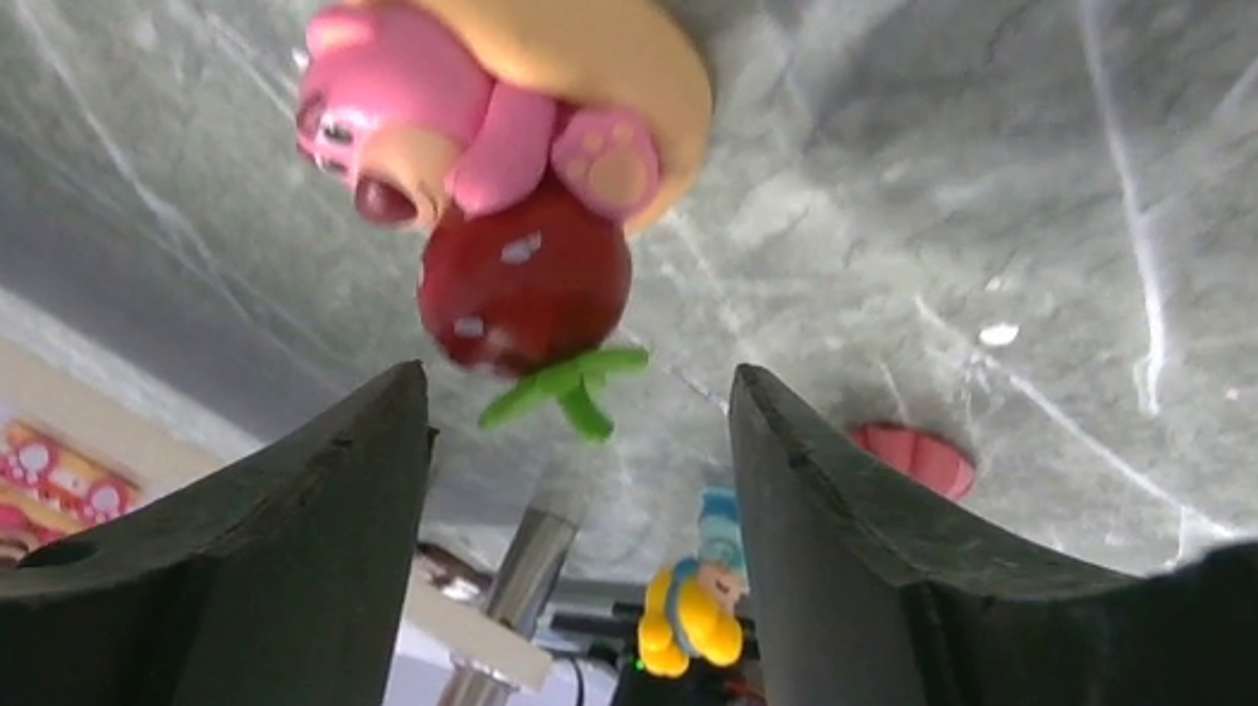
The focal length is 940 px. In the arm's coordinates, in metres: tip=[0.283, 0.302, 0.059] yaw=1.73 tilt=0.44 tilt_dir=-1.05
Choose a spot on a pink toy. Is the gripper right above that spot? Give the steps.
Pink toy: pixel (510, 135)
Going straight down, the gripper lands at: (683, 179)
Gap right in the picture ~ -0.015 m
Gap up in the picture ~ 0.039 m
Picture right, in the arm's axes = (cos(yaw), sin(yaw)) = (cos(1.73), sin(1.73)) = (-0.159, 0.987)
Picture up, in the arm's axes = (-sin(yaw), cos(yaw)) = (-0.987, -0.159)
Move = gap right * picture right + gap up * picture up = -0.015 * (-0.159, 0.987) + 0.039 * (-0.987, -0.159) = (-0.036, -0.021) m
Target = tip + move = (0.283, 0.302) + (-0.036, -0.021) = (0.247, 0.281) m
Length of the move = sqrt((-0.036)**2 + (-0.021)**2) = 0.042 m
Lined up (within 0.02 m)? 0.042 >= 0.02, so no
